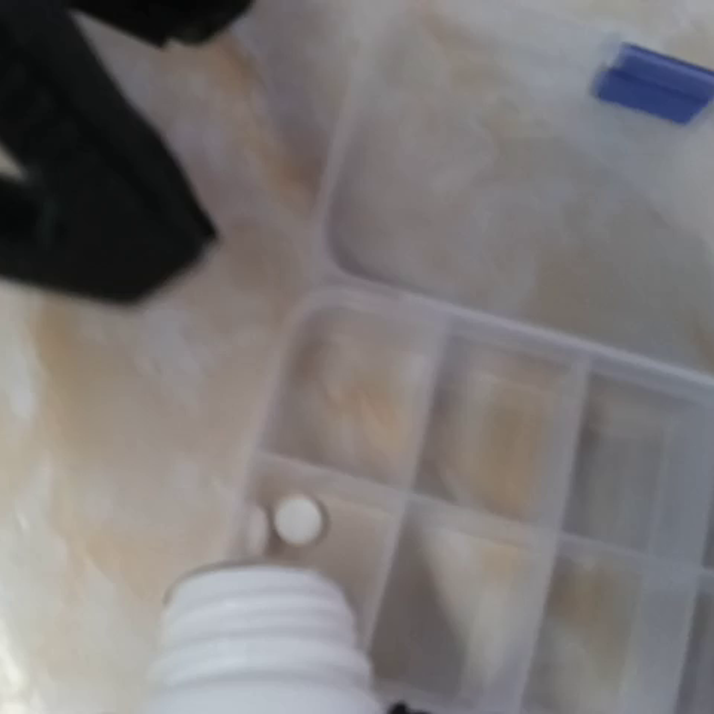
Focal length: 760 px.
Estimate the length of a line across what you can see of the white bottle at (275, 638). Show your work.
Real size ≈ 2.5 cm
Edge pixels: (161, 638), (356, 638)
Size in the image = 356 - 161 = 195 px
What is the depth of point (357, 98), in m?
0.163
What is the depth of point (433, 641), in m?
0.128
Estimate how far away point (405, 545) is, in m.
0.134
